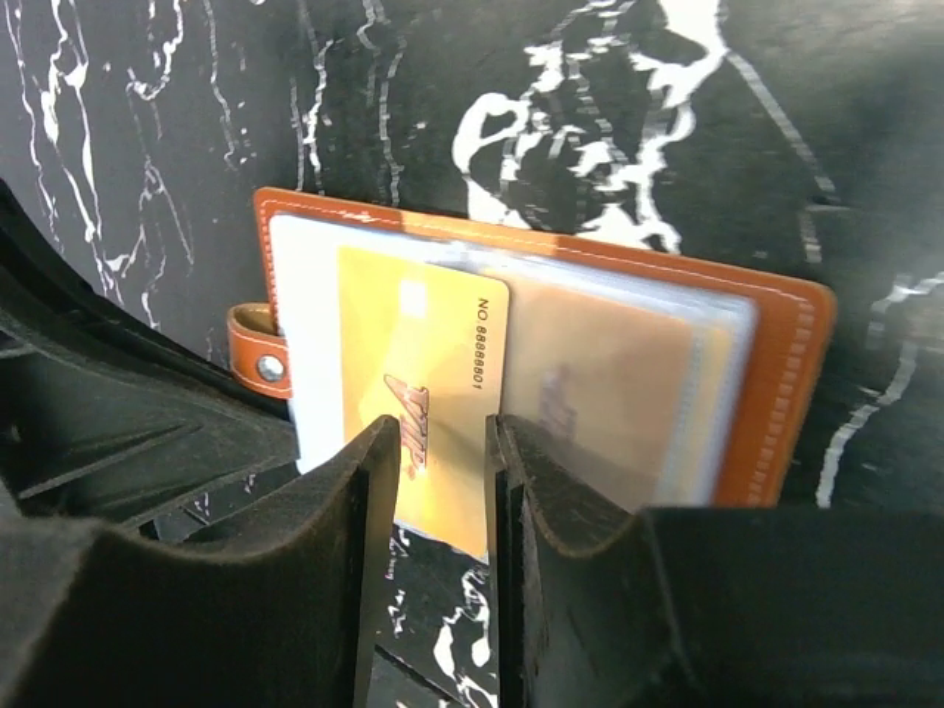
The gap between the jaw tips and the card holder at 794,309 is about 3 in.
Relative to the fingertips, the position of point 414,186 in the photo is higher.
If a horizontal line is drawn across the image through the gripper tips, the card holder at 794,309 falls above it.
